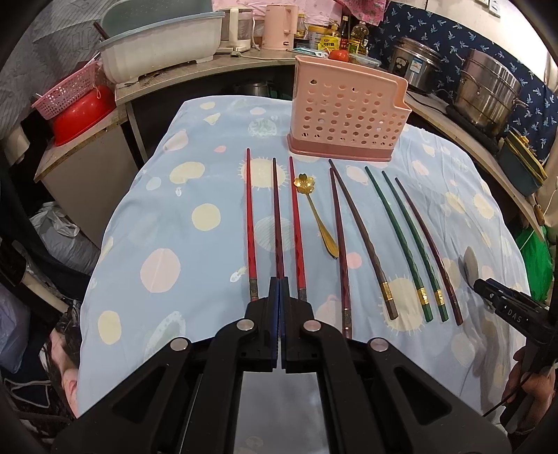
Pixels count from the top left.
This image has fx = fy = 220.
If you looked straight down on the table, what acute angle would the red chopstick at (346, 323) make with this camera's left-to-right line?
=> 85 deg
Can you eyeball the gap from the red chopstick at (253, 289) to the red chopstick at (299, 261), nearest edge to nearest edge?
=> 37 mm
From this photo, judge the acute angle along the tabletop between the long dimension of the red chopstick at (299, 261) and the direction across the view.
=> 89 deg
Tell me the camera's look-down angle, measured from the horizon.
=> 54 deg
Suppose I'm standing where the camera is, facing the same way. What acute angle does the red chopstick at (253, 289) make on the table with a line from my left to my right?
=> 83 deg
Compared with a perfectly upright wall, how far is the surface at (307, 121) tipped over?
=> 2 deg
